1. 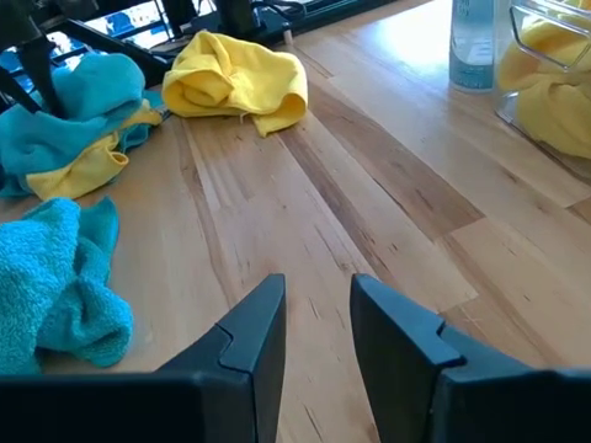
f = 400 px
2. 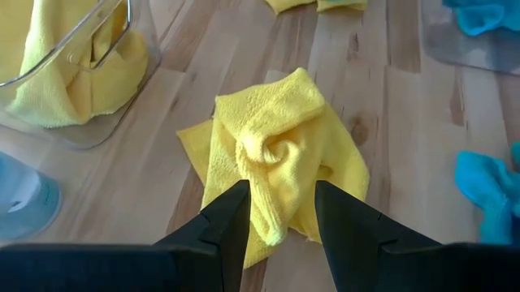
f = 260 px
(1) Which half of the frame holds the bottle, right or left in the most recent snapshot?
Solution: left
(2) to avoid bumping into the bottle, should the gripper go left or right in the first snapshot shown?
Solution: left
